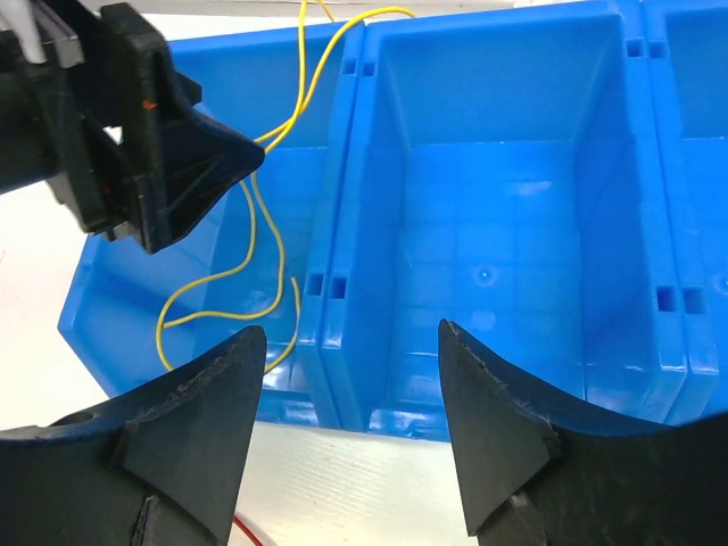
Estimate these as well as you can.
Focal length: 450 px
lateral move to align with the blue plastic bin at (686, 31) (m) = right by 0.186
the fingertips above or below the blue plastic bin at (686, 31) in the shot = below
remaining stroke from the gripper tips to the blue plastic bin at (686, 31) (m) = 0.184
